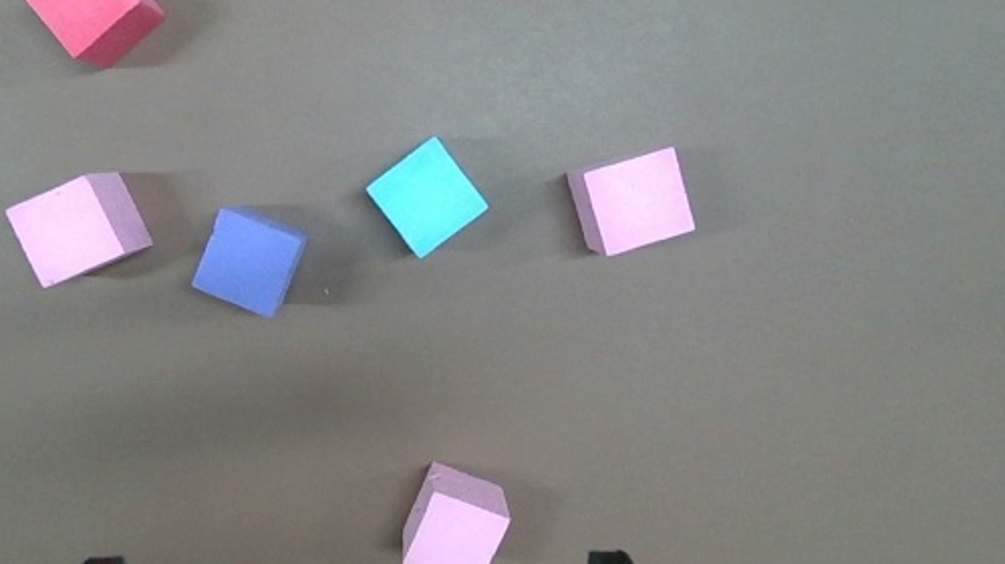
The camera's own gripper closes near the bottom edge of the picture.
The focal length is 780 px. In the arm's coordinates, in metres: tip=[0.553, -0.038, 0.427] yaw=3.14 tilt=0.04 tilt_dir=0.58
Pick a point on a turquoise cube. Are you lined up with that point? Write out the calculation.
Turquoise cube: pixel (427, 196)
Where the gripper would land: (410, 279)
Gap right in the picture ≈ 0.013 m
Gap up in the picture ≈ 0.064 m
Picture right, in the arm's axes = (cos(yaw), sin(yaw)) = (cos(3.14), sin(3.14)) = (-1.000, 0.002)
Picture up, in the arm's axes = (-sin(yaw), cos(yaw)) = (-0.002, -1.000)
Move = gap right × picture right + gap up × picture up = 0.013 × (-1.000, 0.002) + 0.064 × (-0.002, -1.000) = (-0.013, -0.064) m
Target = tip + move = (0.553, -0.038) + (-0.013, -0.064) = (0.540, -0.102) m
Distance to move = √((-0.013)² + (-0.064)²) = 0.065 m
Lined up (within 0.02 m)? 0.065 ≥ 0.02, so no
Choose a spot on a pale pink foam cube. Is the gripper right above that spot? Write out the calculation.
Pale pink foam cube: pixel (458, 518)
Where the gripper would land: (410, 279)
Gap right in the picture ≈ 0.032 m
Gap up in the picture ≈ -0.164 m
Picture right, in the arm's axes = (cos(yaw), sin(yaw)) = (cos(3.14), sin(3.14)) = (-1.000, 0.002)
Picture up, in the arm's axes = (-sin(yaw), cos(yaw)) = (-0.002, -1.000)
Move = gap right × picture right + gap up × picture up = 0.032 × (-1.000, 0.002) + (-0.164) × (-0.002, -1.000) = (-0.032, 0.164) m
Target = tip + move = (0.553, -0.038) + (-0.032, 0.164) = (0.521, 0.126) m
Distance to move = √((-0.032)² + 0.164²) = 0.167 m
Lined up (within 0.02 m)? 0.167 ≥ 0.02, so no
